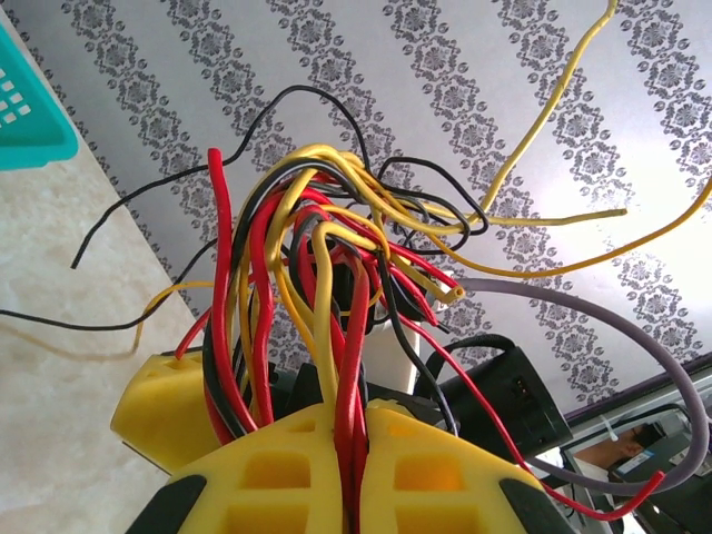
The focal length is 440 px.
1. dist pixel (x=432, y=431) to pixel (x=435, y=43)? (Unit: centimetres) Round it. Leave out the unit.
64
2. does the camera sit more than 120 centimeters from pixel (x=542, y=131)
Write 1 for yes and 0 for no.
0
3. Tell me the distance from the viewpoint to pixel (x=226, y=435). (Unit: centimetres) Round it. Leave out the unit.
10
